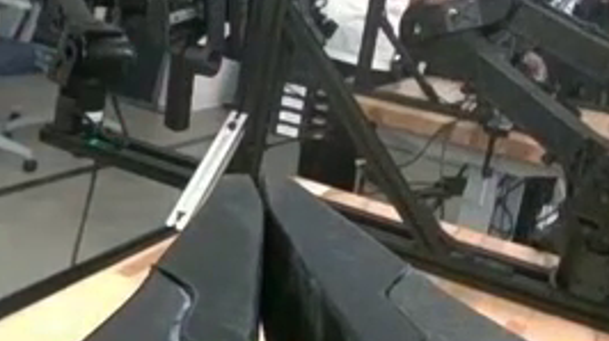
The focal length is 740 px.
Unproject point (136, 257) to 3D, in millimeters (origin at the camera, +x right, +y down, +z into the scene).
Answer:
(-151, 76, 660)

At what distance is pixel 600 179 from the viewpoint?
2.321ft

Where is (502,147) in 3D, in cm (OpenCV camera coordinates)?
(52.1, -6.9, 207.8)

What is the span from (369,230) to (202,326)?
2.526 ft

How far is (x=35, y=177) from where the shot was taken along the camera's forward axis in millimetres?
3321

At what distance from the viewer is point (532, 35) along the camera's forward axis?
76.1 centimetres

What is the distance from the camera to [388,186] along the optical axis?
786 mm

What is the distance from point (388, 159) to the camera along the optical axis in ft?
2.59

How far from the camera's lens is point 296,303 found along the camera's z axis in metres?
0.08

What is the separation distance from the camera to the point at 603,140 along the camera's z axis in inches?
28.04

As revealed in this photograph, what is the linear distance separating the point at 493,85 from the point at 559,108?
71 mm

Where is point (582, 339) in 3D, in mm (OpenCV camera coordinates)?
(237, 143, 699)

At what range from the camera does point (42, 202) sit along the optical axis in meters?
3.09

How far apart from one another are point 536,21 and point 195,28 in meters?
0.35

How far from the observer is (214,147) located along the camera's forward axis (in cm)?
80.3
